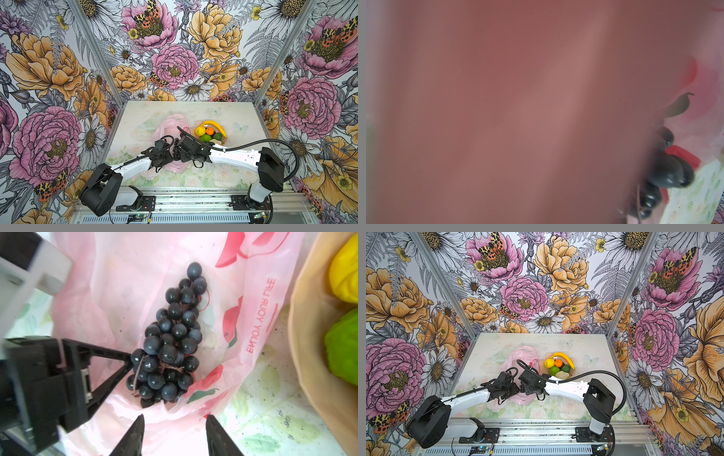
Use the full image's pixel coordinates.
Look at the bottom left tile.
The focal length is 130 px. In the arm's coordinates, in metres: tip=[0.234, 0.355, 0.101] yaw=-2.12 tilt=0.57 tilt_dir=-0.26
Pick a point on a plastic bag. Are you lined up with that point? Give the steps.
Plastic bag: at (116, 281)
Going straight down, the gripper lands at: (181, 403)
Gap right in the image ≈ -0.109 m
Gap up in the image ≈ 0.163 m
Image right, in the arm's axes = (cos(yaw), sin(yaw)) = (cos(-2.12), sin(-2.12)) = (-0.522, -0.853)
Image up, in the arm's axes = (-sin(yaw), cos(yaw)) = (0.853, -0.522)
Move = gap right * image right + gap up * image up = -0.109 * (-0.522, -0.853) + 0.163 * (0.853, -0.522) = (0.196, 0.008) m
Goal = tip + move = (0.234, 0.355) + (0.196, 0.008) = (0.430, 0.363) m
Length of the move = sqrt(0.196^2 + 0.008^2) = 0.196 m
Lined up (within 0.02 m)? 0.196 >= 0.02, so no
